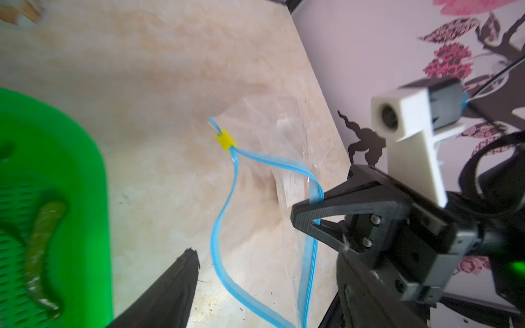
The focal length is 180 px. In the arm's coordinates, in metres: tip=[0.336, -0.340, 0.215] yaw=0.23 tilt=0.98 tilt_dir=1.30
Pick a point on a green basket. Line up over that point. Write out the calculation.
Green basket: at (55, 135)
Going straight down, the gripper lands at: (175, 242)
Gap right in the image ~ -0.117 m
Gap up in the image ~ 0.079 m
Image right, in the arm's axes = (cos(yaw), sin(yaw)) = (cos(0.23), sin(0.23)) = (0.974, 0.228)
Image up, in the arm's axes = (-sin(yaw), cos(yaw)) = (-0.228, 0.974)
Move = gap right * image right + gap up * image up = -0.117 * (0.974, 0.228) + 0.079 * (-0.228, 0.974) = (-0.132, 0.050) m
Goal = tip + move = (0.336, -0.340) + (-0.132, 0.050) = (0.204, -0.290) m
Length of the move = sqrt((-0.132)**2 + 0.050**2) = 0.141 m
Lined up before the move (within 0.02 m)? 0.141 >= 0.02, so no
